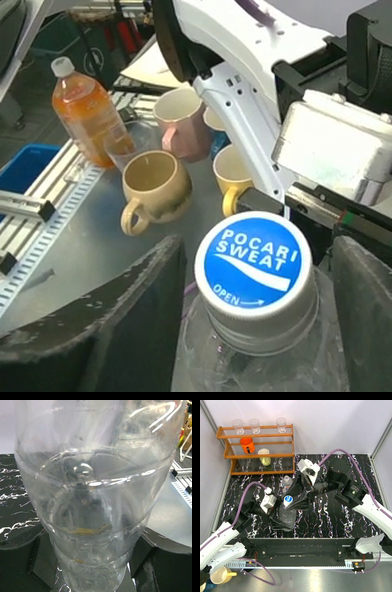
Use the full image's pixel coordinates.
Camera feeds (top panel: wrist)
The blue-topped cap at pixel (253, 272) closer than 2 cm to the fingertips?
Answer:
no
